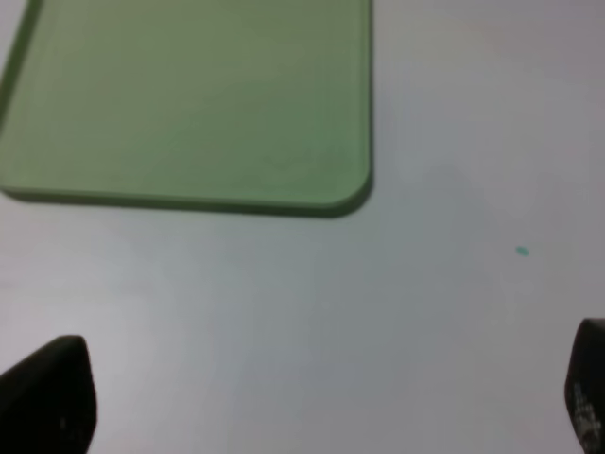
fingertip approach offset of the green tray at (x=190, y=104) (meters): 0.292
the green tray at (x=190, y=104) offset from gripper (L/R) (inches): 3.2 to the left
